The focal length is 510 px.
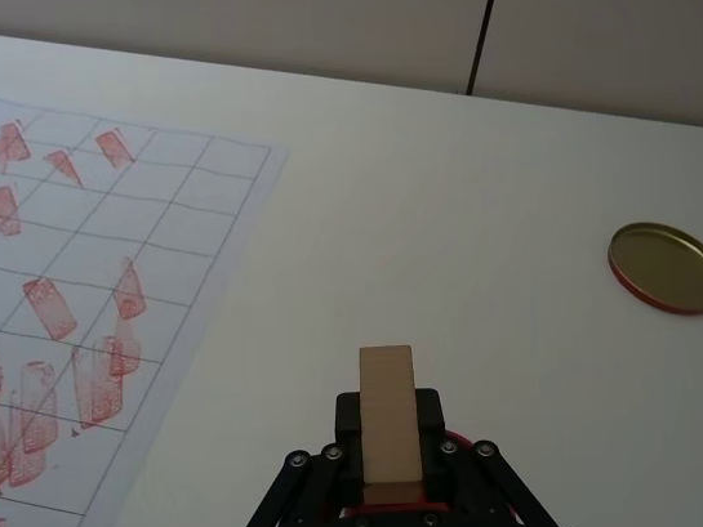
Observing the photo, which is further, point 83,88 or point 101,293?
point 83,88

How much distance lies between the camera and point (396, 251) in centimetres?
28.4

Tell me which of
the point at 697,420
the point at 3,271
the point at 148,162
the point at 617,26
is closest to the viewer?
the point at 697,420

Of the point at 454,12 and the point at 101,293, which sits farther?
the point at 454,12

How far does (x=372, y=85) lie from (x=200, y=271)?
0.20 meters

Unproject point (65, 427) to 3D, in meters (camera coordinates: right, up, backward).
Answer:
(-0.118, -0.068, -0.210)

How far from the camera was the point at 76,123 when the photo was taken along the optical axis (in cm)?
33.4

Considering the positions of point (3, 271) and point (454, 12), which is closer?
point (3, 271)

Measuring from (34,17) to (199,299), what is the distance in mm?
297

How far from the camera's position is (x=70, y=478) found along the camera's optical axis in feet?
0.65

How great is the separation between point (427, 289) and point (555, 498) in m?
0.12

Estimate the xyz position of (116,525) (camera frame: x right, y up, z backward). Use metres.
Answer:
(-0.087, -0.097, -0.188)

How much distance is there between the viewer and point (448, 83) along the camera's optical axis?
390 mm

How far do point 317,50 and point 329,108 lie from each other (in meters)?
0.06

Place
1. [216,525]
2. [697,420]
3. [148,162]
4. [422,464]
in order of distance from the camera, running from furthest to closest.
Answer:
[148,162]
[697,420]
[216,525]
[422,464]

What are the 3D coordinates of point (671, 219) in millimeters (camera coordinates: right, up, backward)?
(204, 28, -315)

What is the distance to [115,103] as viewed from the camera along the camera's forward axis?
1.145 feet

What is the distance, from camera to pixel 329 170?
0.32 meters

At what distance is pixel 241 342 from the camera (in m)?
0.24

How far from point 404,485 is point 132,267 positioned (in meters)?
0.18

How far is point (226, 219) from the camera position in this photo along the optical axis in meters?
0.29

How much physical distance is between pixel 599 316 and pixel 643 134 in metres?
0.18

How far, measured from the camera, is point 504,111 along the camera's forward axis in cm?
37.3
